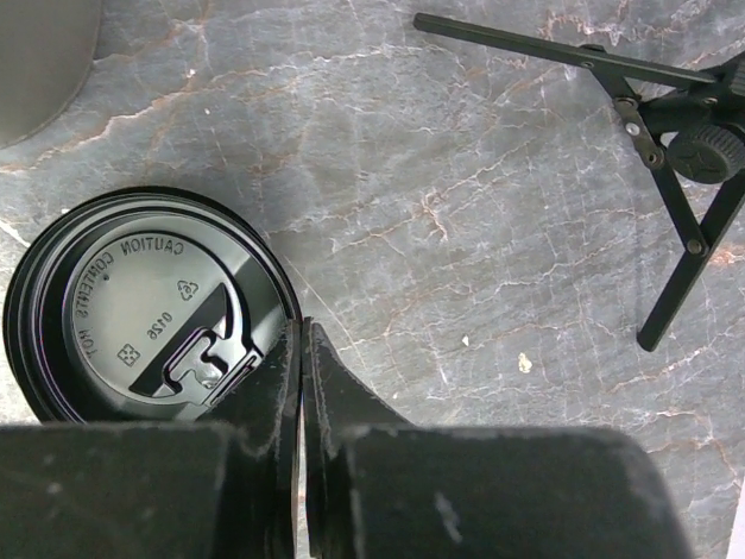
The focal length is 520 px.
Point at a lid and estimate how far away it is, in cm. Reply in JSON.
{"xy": [151, 300], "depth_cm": 16.7}
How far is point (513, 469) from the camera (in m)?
0.03
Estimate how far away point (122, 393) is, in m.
0.17
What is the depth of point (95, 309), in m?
0.16
